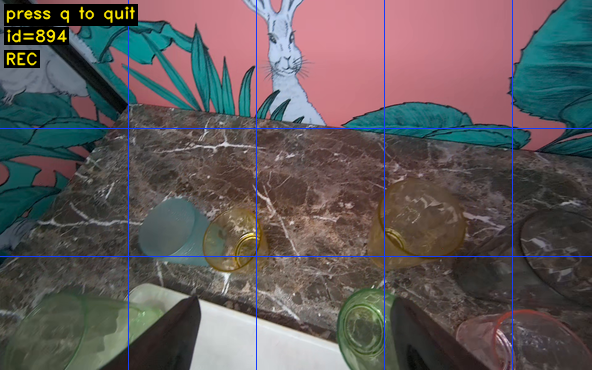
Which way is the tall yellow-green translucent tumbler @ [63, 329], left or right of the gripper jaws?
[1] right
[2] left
[2]

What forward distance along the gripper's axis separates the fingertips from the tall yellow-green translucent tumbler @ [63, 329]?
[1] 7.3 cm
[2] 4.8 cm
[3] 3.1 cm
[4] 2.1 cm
[1]

